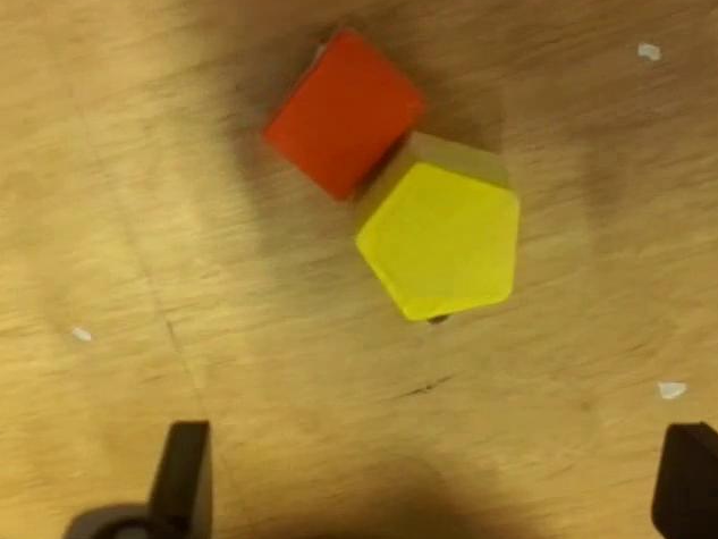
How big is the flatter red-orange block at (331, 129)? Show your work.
Real span ≈ 3.3 cm
Edges: (299, 167), (389, 63)
Span in pixels = √((389 - 299)² + (167 - 63)²) = 138 px
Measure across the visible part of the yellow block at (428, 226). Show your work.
Real span ≈ 3.6 cm
Edges: (360, 224), (518, 230)
Span in pixels = √((518 - 360)² + (230 - 224)²) = 158 px
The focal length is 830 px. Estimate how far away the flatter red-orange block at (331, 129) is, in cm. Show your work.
Depth = focal length · real span / span in pixels = 830 · 3.3 / 138 = 19.8 cm
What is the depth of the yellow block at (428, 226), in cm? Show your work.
Depth = focal length · real span / span in pixels = 830 · 3.6 / 158 = 18.9 cm
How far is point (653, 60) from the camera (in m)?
0.211
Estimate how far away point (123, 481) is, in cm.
28.8
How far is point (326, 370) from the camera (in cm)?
26.0
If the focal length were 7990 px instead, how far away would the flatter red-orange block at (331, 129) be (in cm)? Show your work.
Depth = focal length · real span / span in pixels = 7990 · 3.3 / 138 = 191.1 cm
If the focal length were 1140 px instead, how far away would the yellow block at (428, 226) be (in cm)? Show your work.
Depth = focal length · real span / span in pixels = 1140 · 3.6 / 158 = 26.0 cm
